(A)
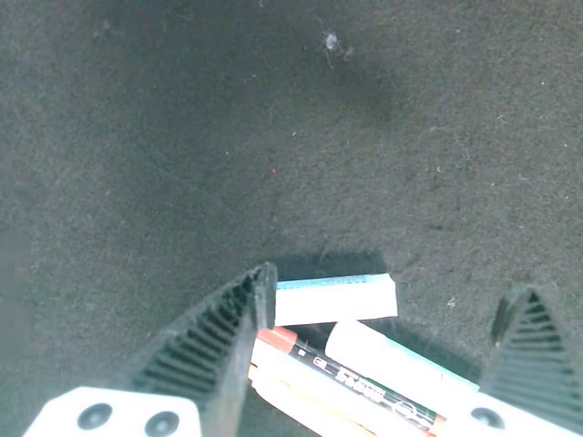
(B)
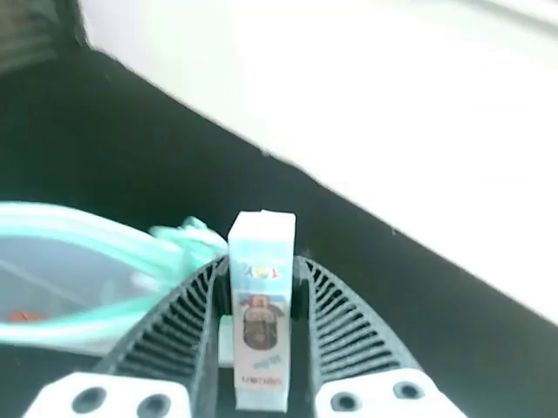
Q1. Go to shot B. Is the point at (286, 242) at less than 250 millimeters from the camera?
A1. yes

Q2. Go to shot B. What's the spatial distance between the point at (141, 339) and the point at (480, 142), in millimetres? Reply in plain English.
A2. The distance is about 360 millimeters.

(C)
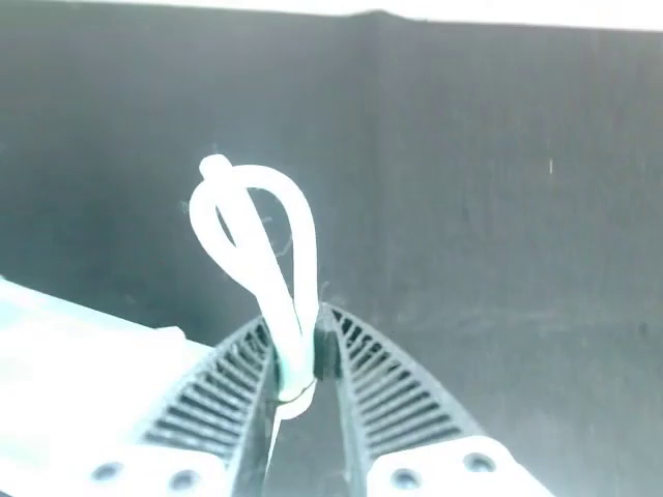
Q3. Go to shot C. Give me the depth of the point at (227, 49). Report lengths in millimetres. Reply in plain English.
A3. The camera is 426 millimeters from the point at (227, 49).

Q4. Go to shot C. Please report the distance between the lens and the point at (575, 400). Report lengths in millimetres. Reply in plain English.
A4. Looks like 354 millimeters.

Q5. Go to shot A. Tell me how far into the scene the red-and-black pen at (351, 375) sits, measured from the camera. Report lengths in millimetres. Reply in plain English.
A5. About 193 millimeters from the camera.

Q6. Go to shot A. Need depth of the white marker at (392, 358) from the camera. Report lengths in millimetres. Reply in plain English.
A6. That's 188 millimeters.

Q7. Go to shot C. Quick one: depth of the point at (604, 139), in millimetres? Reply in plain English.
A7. About 427 millimeters.

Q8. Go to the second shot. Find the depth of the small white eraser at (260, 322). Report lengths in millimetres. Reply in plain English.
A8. I'd say 127 millimeters.

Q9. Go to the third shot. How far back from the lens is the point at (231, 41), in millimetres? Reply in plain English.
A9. 429 millimeters.

